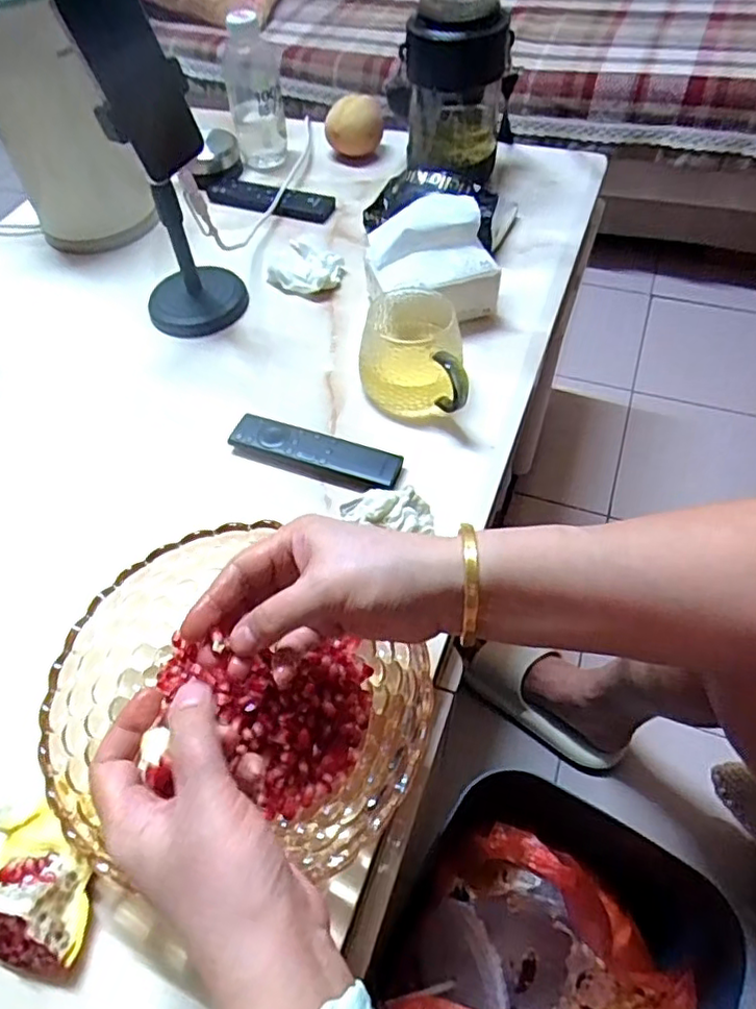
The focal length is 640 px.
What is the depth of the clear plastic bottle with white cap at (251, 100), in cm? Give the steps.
Endpoints: (246, 10), (260, 171)
Physical span ≈ 21.0 cm
Span in the image = √((260 − 246)² + (171 − 10)²) = 162 px
Depth = focal length × physical span ÷ span in the image = 640 × 21.0 ÷ 162 = 83.0 cm
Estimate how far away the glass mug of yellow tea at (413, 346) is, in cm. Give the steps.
Endpoints: (411, 288), (411, 420)
Physical span ≈ 12.2 cm
Span in the image = 420 − 288 = 132 px
Depth = focal length × physical span ÷ span in the image = 640 × 12.2 ÷ 132 = 59.2 cm
